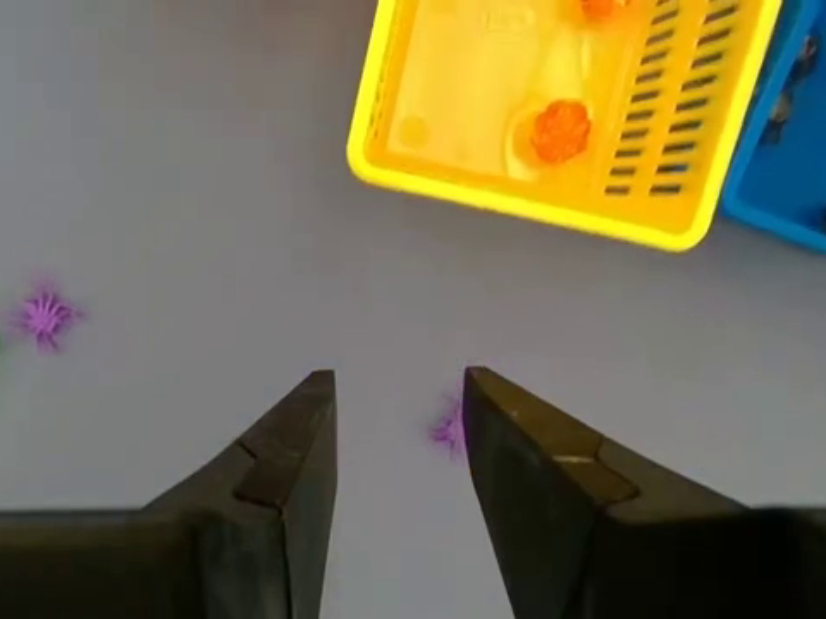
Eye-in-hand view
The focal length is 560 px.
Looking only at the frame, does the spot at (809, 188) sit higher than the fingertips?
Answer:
Yes.
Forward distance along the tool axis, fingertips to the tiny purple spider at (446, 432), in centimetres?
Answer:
10.6 cm.
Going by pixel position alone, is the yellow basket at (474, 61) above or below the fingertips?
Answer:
In the photo, the yellow basket at (474, 61) is above the fingertips.
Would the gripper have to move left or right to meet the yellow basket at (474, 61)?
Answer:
The yellow basket at (474, 61)? right.
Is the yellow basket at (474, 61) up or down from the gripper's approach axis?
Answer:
In the gripper's own frame, the vertical direction toward the yellow basket at (474, 61) is up.
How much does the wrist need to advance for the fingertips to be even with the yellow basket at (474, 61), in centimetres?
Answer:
Roughly 13.5 cm ahead of the tips.
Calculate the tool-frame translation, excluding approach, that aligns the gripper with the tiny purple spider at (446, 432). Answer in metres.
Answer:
It's 0.033 m right and 0.075 m down in the gripper's frame.
